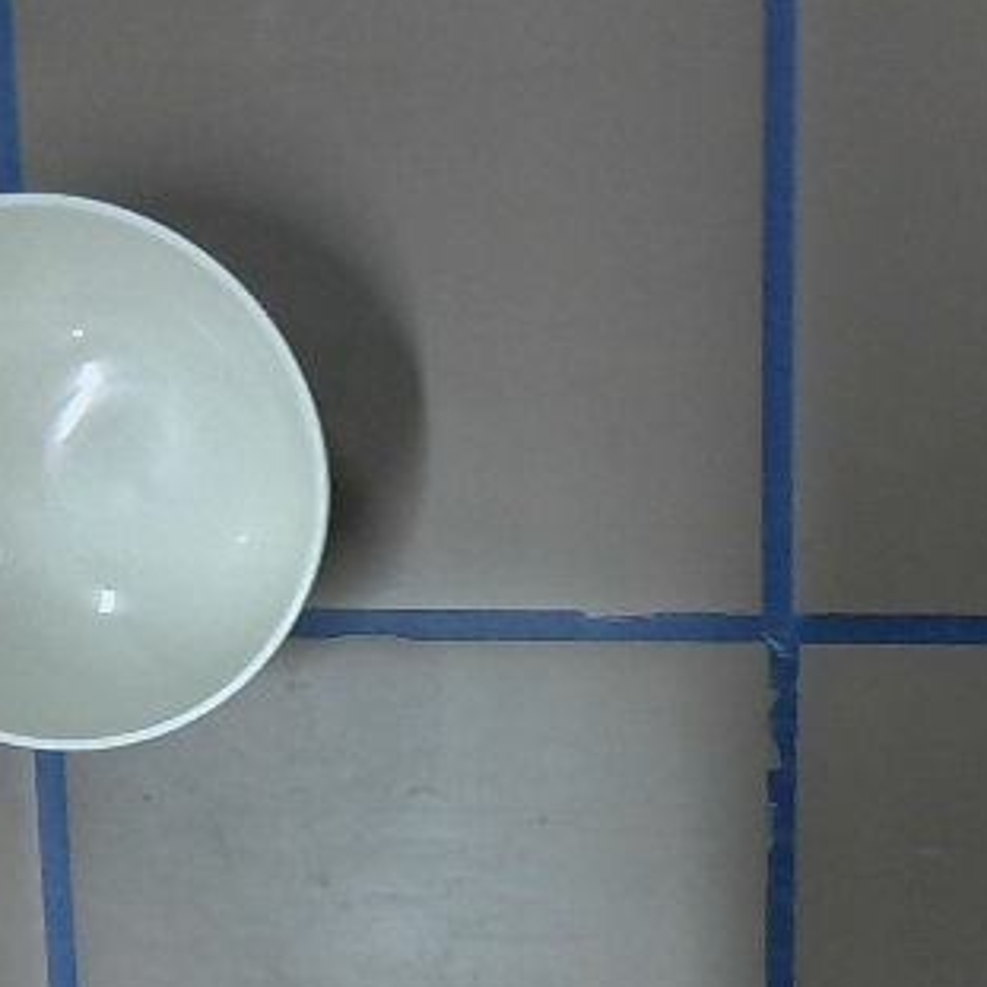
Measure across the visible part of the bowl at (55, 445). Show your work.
True size ≈ 15.1 cm
Edge pixels: (52, 195), (52, 747)
Size in the image = 747 - 195 = 552 px
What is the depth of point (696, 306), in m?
0.464
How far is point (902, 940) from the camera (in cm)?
49.5
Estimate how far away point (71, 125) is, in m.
0.458
